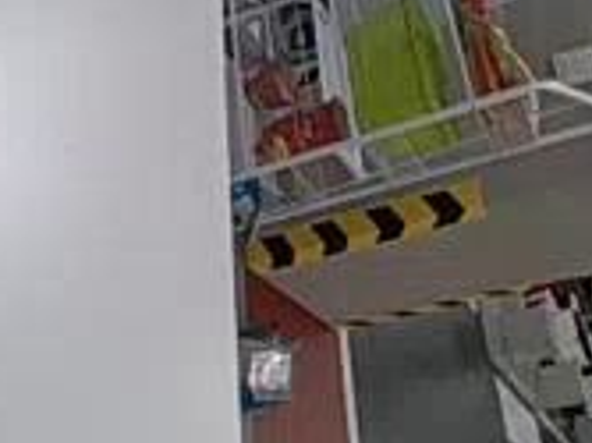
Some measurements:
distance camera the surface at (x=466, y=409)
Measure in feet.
18.4ft

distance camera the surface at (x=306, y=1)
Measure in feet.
8.0ft

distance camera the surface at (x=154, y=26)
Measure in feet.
2.1ft

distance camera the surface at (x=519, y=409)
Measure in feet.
25.1ft

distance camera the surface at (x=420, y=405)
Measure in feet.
15.1ft

